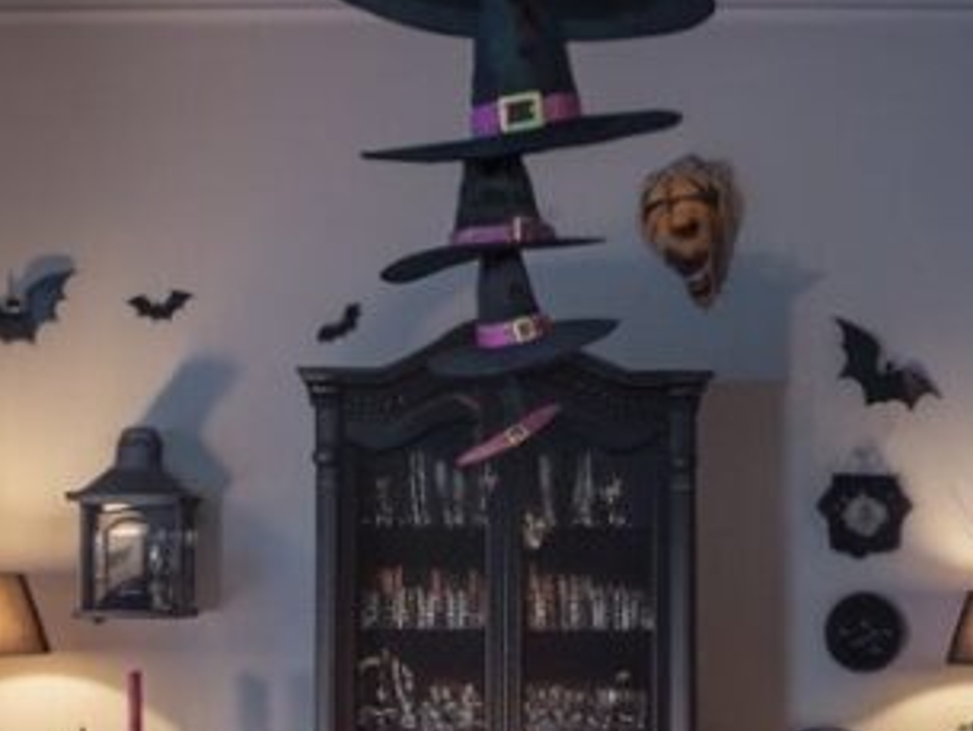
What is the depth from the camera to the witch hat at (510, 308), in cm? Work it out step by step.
Edge pixels: (434, 345), (597, 344)
Real size across the view ≈ 27.5 cm
Size in pixels = √((597 - 434)² + (345 - 344)²) = 163 px
Focal length ≈ 1930 px
Distance from the camera = focal length · real size / size in pixels = 1930 · 27.5 / 163 = 325.6 cm
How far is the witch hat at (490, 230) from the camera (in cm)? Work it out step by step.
Edge pixels: (383, 281), (594, 238)
Real size across the view ≈ 35.6 cm
Size in pixels = √((594 - 383)² + (281 - 238)²) = 215 px
Distance from the camera = focal length · real size / size in pixels = 1930 · 35.6 / 215 = 319.6 cm
